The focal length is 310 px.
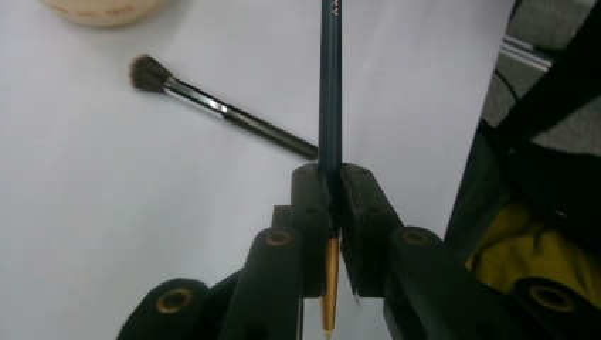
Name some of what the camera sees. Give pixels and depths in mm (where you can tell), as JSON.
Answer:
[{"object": "makeup brush", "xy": [220, 112], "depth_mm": 220}, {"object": "thin dark pencil", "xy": [329, 92]}]

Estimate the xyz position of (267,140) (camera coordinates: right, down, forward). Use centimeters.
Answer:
(-2.4, -2.2, 22.5)

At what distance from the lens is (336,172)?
0.301 feet

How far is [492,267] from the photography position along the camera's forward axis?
10.96 inches

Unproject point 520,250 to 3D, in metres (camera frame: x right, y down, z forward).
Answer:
(0.195, 0.070, 0.270)

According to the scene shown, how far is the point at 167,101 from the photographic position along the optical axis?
227mm

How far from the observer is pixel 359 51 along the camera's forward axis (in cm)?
25.5

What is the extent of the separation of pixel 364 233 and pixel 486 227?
28.5cm

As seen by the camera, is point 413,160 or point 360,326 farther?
point 413,160

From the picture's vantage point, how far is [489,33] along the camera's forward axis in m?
0.274

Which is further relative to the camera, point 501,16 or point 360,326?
point 501,16

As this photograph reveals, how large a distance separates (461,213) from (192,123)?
0.261m

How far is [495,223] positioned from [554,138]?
2.941 feet

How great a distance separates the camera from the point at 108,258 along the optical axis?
19.4 centimetres

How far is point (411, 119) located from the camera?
0.243 meters

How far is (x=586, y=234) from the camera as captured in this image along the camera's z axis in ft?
0.802
